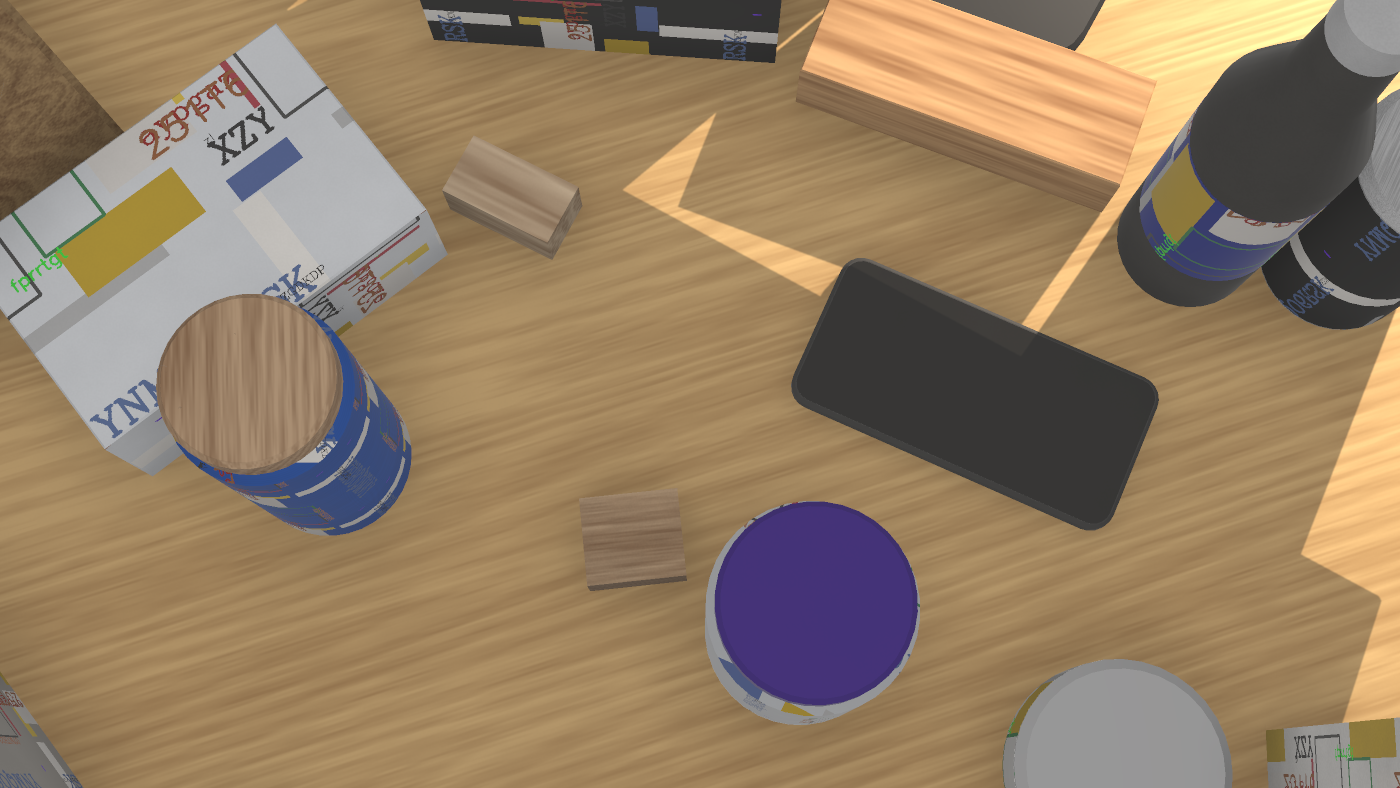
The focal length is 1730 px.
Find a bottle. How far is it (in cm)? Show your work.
Position in the image: (1261, 156)
Endpoints: (1213, 87), (1329, 203)
Size in pixels = √((1329 − 1213)² + (203 − 87)²) = 164 px
Real size ≈ 5.8 cm
Distance from the camera = focal length × real size / size in pixels = 1730 × 5.8 / 164 = 61.2 cm
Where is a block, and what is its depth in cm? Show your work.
Position in the image: (512, 197)
Endpoints: (455, 168), (570, 226)
Size in pixels = √((570 − 455)² + (226 − 168)²) = 129 px
Real size ≈ 5.5 cm
Distance from the camera = focal length × real size / size in pixels = 1730 × 5.5 / 129 = 73.8 cm
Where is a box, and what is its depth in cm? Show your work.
Position in the image: (205, 234)
Endpoints: (46, 370), (363, 133)
Size in pixels = √((363 − 46)² + (370 − 133)²) = 396 px
Real size ≈ 15.5 cm
Distance from the camera = focal length × real size / size in pixels = 1730 × 15.5 / 396 = 67.7 cm
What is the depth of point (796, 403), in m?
0.738
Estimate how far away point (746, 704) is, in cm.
67.8
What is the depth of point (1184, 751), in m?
0.672
